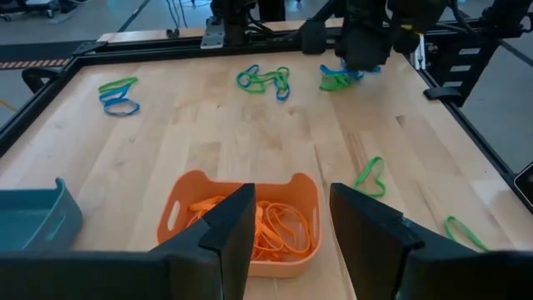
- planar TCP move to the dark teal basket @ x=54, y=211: 23.3 centimeters to the left and 9.7 centimeters down
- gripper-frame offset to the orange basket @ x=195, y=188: 9.6 centimeters to the left, 9.1 centimeters down and 18.3 centimeters forward
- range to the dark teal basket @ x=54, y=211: 27.7 centimeters
